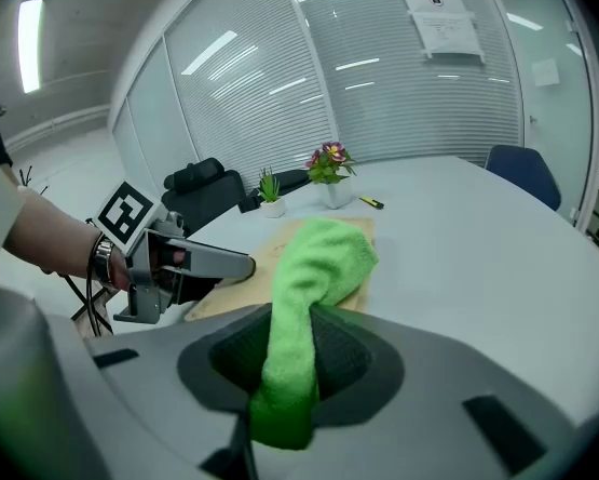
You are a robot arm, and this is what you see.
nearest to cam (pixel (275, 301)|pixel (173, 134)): pixel (275, 301)
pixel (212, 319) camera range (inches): 3.0
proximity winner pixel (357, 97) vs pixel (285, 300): pixel (285, 300)
